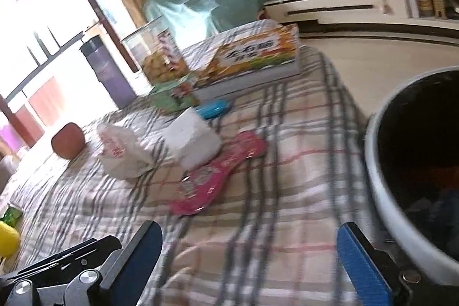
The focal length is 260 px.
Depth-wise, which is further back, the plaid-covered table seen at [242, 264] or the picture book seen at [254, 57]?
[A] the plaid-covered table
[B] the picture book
B
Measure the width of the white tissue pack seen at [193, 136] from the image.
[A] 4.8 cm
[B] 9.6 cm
A
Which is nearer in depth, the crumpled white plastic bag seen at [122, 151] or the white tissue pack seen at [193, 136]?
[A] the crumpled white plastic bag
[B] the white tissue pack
B
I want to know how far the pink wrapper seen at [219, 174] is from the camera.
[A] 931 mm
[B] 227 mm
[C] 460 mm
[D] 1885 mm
B
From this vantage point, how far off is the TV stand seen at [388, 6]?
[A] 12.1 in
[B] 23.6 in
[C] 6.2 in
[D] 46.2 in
D
